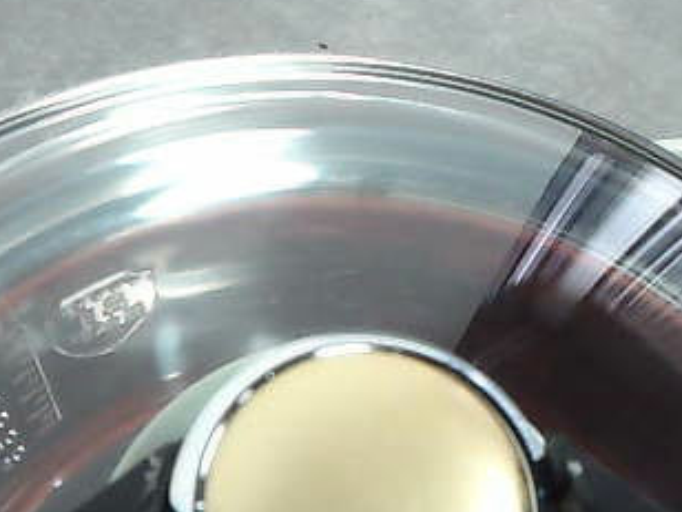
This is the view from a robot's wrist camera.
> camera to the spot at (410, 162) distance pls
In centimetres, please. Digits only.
20.3
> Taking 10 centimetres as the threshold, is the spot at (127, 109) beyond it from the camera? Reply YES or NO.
YES.
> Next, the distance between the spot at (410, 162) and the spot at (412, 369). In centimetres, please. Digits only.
9.4
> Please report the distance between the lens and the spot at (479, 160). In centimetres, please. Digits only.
20.3
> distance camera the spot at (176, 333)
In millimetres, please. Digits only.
200
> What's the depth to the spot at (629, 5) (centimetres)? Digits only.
45.9
